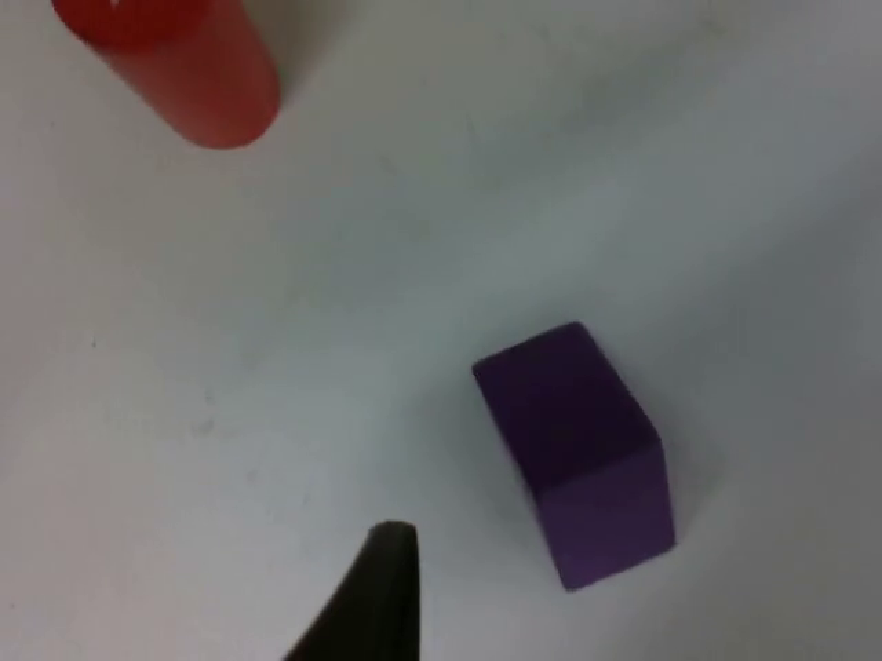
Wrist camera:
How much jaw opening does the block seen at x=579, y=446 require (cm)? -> 2.9 cm, roughly.
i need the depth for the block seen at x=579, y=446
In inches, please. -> The block seen at x=579, y=446 sits about 6.9 in away.
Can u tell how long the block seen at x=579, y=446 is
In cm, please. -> close to 5.9 cm
